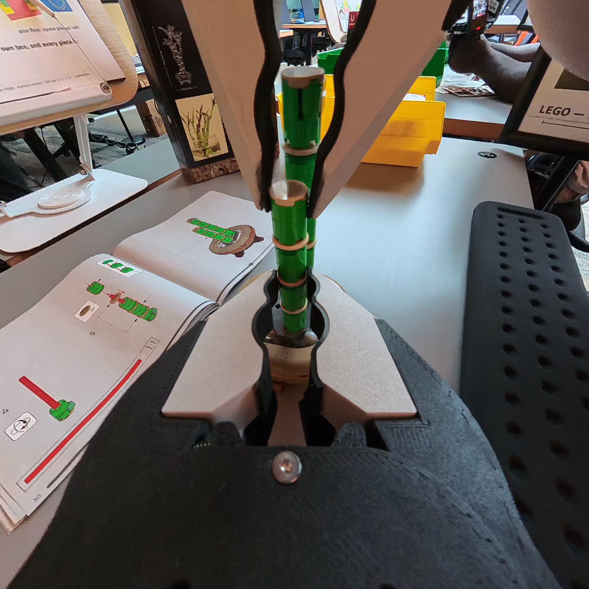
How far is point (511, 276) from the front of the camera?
24.8 cm

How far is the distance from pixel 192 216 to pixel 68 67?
213 mm

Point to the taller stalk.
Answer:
[302,109]

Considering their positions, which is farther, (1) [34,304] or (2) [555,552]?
(1) [34,304]

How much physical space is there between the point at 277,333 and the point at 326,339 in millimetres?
90

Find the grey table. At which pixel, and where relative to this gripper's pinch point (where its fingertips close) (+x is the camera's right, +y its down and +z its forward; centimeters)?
[398, 239], offset (13.8, -5.8, 17.3)

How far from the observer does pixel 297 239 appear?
11.1cm

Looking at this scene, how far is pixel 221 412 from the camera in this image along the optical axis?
6.5cm

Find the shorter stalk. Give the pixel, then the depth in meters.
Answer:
(289, 229), 0.106 meters

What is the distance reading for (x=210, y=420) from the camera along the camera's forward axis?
6.3 cm

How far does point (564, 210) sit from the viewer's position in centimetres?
83.7

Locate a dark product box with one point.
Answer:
(191, 111)

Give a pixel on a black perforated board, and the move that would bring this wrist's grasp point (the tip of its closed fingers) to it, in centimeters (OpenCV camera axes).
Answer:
(526,350), offset (18.4, 5.9, 4.2)

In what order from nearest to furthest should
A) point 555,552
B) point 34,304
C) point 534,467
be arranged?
point 555,552 → point 534,467 → point 34,304

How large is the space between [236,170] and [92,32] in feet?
0.779

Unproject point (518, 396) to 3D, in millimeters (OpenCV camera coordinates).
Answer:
(157, 71, 173)

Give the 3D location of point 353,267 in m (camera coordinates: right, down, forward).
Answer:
(0.071, -0.033, 0.294)

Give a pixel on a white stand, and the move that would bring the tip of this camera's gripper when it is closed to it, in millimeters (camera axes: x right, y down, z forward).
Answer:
(63, 203), offset (-359, -127, 233)

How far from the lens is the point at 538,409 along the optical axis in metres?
0.167

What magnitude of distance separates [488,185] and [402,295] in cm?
31.7

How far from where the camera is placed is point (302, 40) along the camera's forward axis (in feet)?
11.842

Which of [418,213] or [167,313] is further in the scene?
[418,213]

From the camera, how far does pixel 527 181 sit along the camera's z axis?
419mm
